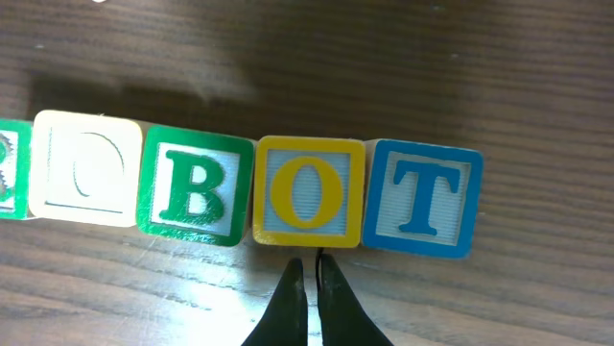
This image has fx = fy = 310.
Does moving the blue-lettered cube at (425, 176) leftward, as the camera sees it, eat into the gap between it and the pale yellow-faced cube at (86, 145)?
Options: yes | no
yes
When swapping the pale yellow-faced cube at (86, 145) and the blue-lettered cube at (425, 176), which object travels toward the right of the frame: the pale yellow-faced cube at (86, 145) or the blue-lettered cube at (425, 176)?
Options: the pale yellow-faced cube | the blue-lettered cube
the pale yellow-faced cube
